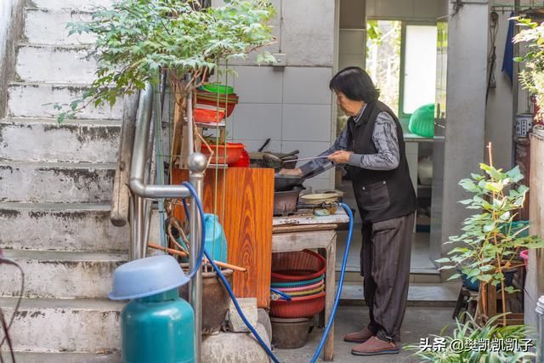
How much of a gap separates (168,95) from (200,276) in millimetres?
1917

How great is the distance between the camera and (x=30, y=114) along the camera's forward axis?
20.5 ft

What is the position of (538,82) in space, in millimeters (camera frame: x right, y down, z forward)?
(1499, -560, 4555)

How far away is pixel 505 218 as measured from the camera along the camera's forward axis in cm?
490

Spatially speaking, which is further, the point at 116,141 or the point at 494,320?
the point at 116,141

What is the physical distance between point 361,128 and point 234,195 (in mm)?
1258

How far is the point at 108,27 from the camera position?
15.4ft

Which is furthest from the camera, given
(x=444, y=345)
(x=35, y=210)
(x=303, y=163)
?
(x=303, y=163)

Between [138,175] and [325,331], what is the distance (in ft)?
6.80

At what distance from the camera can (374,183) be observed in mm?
6004

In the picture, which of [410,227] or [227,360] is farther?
[410,227]

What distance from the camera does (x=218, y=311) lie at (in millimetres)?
4680

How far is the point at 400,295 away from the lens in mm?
6020

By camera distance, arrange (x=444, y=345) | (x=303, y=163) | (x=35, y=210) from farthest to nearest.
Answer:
(x=303, y=163), (x=35, y=210), (x=444, y=345)

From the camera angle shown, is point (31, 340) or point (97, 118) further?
point (97, 118)

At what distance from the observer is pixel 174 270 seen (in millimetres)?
3734

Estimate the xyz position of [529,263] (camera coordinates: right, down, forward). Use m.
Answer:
(1.59, 0.51, 5.02)

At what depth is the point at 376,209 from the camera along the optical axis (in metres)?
5.98

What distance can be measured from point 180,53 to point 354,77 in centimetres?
196

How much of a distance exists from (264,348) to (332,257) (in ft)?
4.01

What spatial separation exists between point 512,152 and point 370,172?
241cm

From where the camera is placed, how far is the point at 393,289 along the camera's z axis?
6.00 meters

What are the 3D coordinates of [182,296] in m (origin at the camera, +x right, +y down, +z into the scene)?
(-0.51, 0.65, 4.60)
